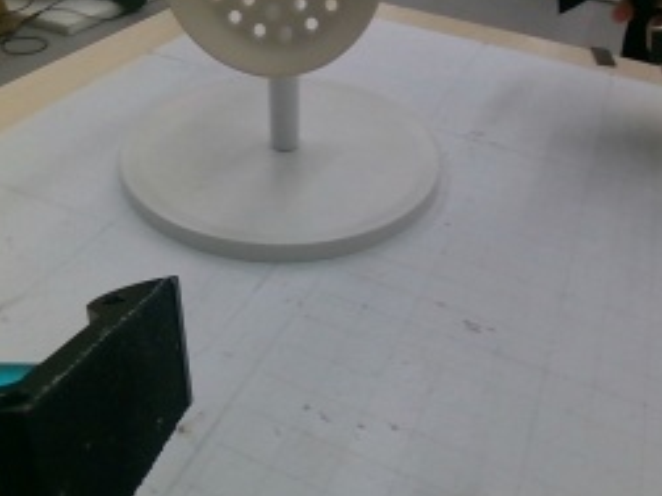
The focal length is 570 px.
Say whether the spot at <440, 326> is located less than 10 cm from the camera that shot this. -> Nope.
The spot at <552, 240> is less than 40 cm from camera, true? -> Yep.
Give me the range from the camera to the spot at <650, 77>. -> 55.1 cm.
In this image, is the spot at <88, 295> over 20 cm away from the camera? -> Yep.
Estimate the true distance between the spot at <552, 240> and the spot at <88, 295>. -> 26.4 cm.
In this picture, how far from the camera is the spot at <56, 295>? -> 29.5 cm.
